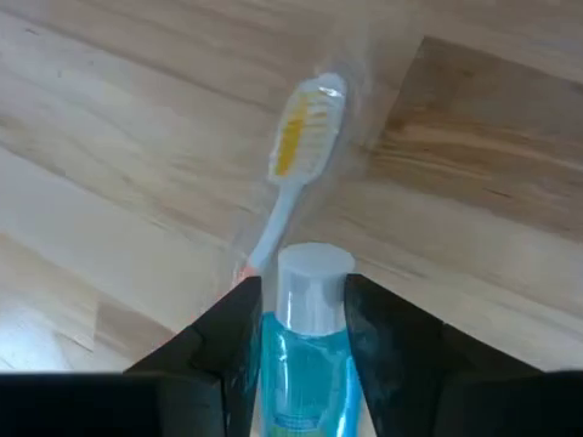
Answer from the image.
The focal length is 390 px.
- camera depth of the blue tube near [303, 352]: 11.5 cm
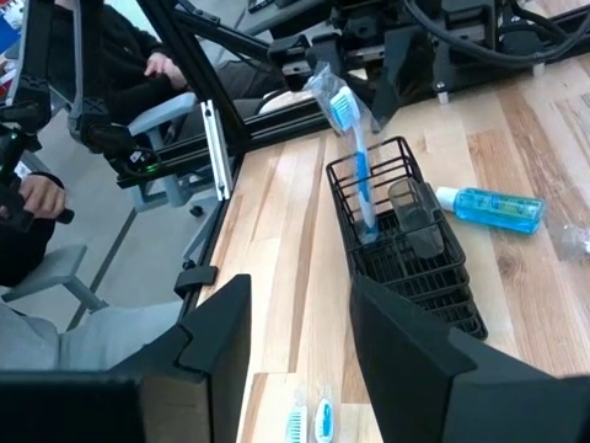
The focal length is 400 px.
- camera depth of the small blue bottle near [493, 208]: 37.2 cm
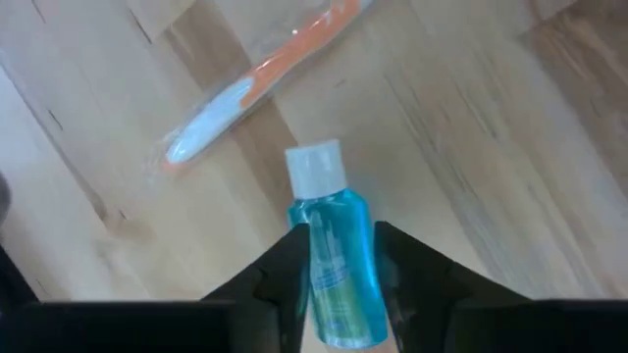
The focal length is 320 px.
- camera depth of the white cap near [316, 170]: 12.3 cm
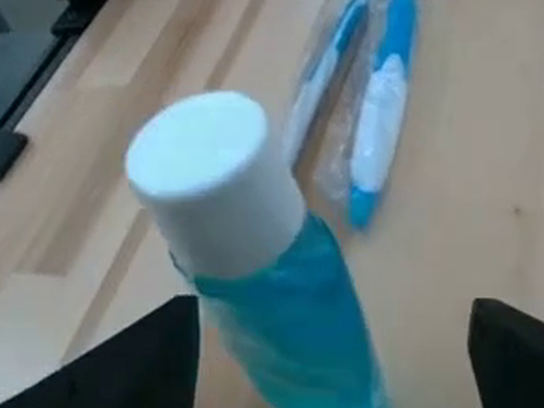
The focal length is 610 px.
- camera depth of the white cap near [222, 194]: 7.8 cm
